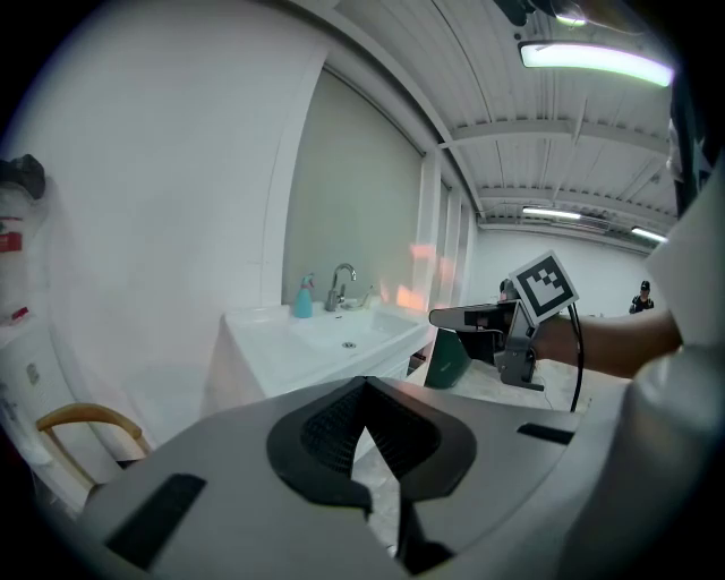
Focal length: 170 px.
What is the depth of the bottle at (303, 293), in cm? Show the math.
Real size ≈ 18.2 cm
Endpoints: (302, 317), (304, 277)
Size in the image = √((304 - 302)² + (317 - 277)²) = 40 px
Distance = focal length × real size / size in the image = 170 × 18.2 / 40 = 77.3 cm
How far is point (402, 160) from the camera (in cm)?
155.7
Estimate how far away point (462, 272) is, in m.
3.351
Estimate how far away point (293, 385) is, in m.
0.306
